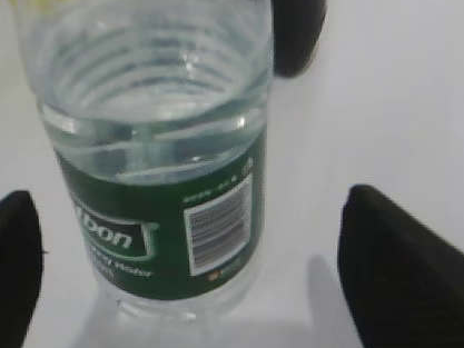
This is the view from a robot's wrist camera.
The end effector points straight at the cestbon seen at (164, 174) after shifting 0.6 centimeters to the left and 1.2 centimeters up.
Depth-wise, along the approach, the cestbon seen at (164, 174) lies in front of the fingers by 0.6 centimeters.
